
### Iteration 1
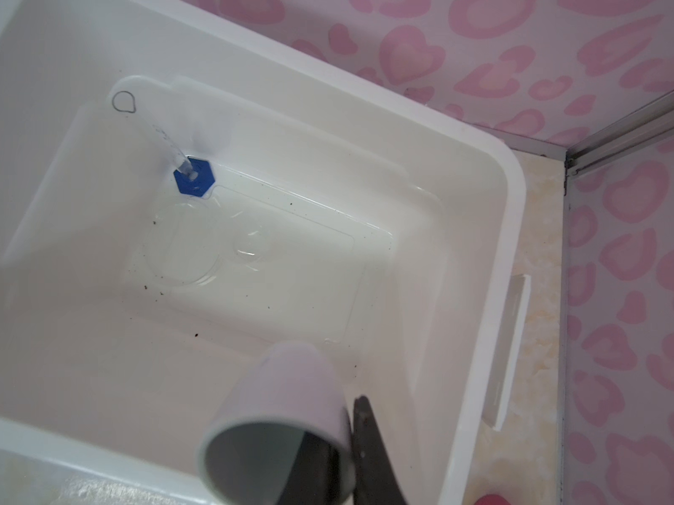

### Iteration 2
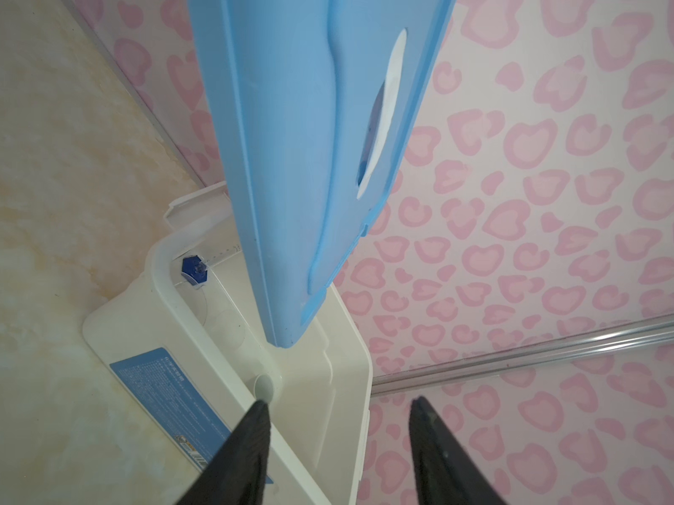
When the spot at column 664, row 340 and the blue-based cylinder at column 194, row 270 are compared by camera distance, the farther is the spot at column 664, row 340.
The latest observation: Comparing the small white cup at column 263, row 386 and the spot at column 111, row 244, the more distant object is the small white cup at column 263, row 386.
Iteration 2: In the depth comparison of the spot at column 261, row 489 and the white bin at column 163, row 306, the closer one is the spot at column 261, row 489.
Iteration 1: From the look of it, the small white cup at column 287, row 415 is 0.072 m from the camera.
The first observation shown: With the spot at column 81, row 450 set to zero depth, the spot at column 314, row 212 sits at 0.203 m.
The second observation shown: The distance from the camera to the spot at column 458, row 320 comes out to 0.606 m.
